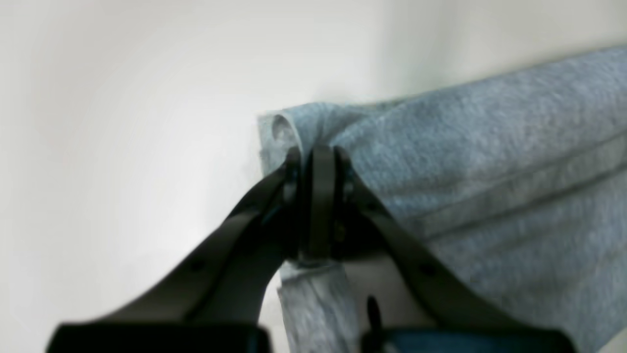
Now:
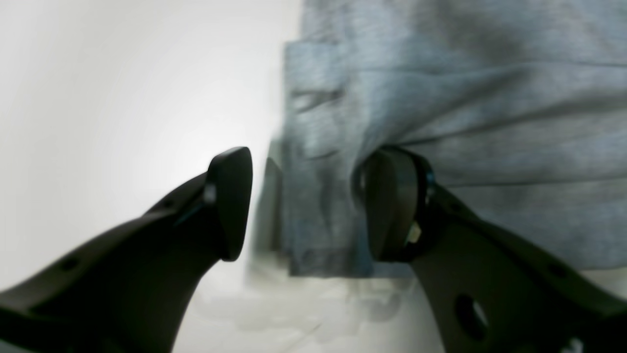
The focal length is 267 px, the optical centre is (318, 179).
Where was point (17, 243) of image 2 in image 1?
out of view
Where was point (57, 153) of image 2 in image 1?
out of view
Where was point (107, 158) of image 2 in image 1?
out of view
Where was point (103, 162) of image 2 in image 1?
out of view
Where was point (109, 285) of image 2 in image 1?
on the gripper
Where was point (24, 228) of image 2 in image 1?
out of view
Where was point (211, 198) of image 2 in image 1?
on the gripper
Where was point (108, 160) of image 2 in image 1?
out of view
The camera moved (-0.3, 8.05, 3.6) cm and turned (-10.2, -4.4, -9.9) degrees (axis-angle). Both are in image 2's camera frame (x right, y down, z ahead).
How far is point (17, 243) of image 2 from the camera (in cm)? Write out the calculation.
Match in image 1: out of view, so can't triangulate
Depth by eye ≈ 15.7 cm
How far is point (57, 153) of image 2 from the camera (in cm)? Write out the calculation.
Match in image 1: out of view, so can't triangulate
Depth by eye ≈ 15.1 cm
